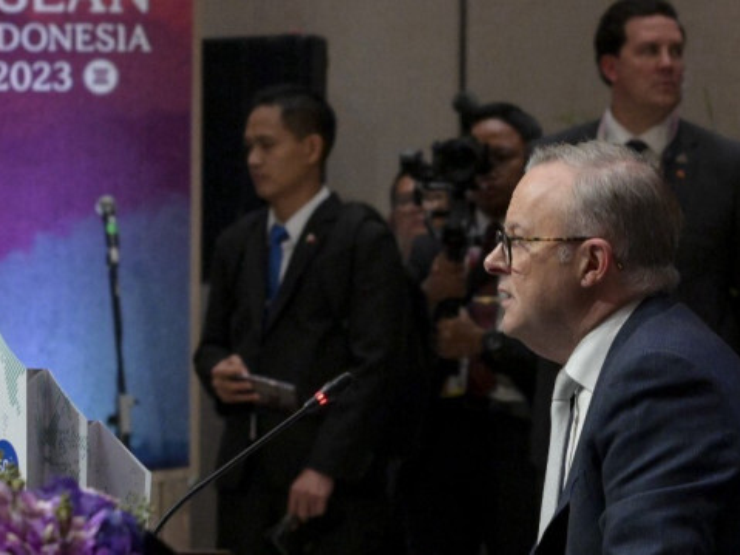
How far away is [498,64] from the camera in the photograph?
1079cm

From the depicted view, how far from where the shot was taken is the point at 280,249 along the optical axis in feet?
25.7

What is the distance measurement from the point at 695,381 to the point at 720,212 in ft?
11.1

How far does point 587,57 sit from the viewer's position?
424 inches

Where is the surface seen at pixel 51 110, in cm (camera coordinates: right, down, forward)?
(-79, -41, 835)

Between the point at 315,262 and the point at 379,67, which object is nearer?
the point at 315,262

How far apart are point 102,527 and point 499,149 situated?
5371mm

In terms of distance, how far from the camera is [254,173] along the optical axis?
802 cm

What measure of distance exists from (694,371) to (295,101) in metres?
4.75

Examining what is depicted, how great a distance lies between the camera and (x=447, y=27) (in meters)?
10.8

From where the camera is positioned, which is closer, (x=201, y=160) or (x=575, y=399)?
(x=575, y=399)

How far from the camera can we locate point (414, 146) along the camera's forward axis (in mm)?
10719

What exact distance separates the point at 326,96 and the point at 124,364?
2.20 meters

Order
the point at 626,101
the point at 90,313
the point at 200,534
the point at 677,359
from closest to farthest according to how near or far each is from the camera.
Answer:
the point at 677,359 < the point at 626,101 < the point at 90,313 < the point at 200,534

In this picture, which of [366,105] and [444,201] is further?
[366,105]

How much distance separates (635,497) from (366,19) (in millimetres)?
7382

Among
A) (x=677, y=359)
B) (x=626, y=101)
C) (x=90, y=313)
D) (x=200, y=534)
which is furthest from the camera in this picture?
(x=200, y=534)

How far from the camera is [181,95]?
28.1 feet

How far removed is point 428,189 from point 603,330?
409 cm

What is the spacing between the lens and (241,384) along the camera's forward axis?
753 cm

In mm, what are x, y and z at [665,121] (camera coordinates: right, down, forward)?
(618, -327, 7061)

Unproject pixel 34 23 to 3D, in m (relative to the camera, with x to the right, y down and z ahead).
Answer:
(-0.82, -0.62, 8.21)

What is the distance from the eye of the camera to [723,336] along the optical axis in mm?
6862
